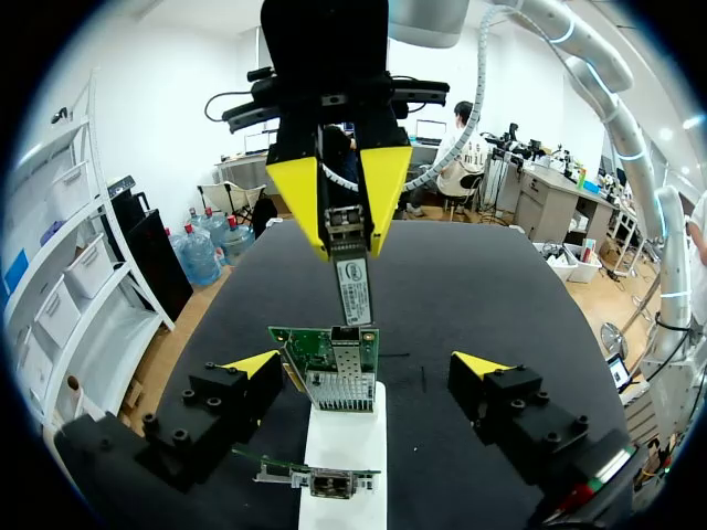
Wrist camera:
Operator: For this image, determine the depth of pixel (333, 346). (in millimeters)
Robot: 129
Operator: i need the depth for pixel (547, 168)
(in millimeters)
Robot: 1800
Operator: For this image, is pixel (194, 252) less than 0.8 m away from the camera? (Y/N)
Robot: N.
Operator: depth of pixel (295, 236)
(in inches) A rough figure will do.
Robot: 20
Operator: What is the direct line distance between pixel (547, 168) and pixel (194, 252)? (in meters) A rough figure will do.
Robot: 3.42
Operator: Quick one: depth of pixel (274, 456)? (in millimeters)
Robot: 169
